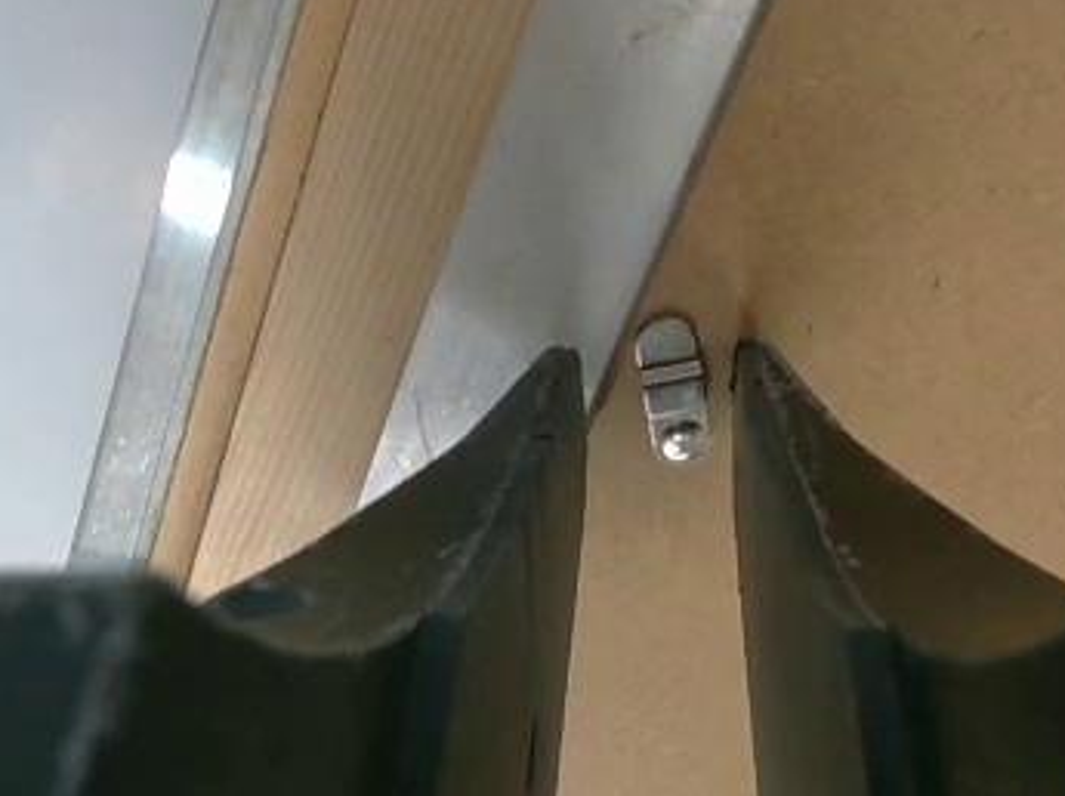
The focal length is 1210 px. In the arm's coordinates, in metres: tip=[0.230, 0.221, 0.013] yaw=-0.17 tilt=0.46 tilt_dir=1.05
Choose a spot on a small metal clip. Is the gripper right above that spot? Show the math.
Small metal clip: at (668, 344)
Going straight down, the gripper lands at: (655, 369)
Gap right in the image ≈ 0.002 m
Gap up in the image ≈ 0.003 m
Image right, in the arm's axes = (cos(yaw), sin(yaw)) = (cos(-0.17), sin(-0.17)) = (0.986, -0.169)
Image up, in the arm's axes = (-sin(yaw), cos(yaw)) = (0.169, 0.986)
Move = gap right × image right + gap up × image up = 0.002 × (0.986, -0.169) + 0.003 × (0.169, 0.986) = (0.002, 0.003) m
Target = tip + move = (0.230, 0.221) + (0.002, 0.003) = (0.232, 0.224) m
Distance to move = √(0.002² + 0.003²) = 0.004 m
Lined up (within 0.02 m)? 0.004 < 0.02, so yes
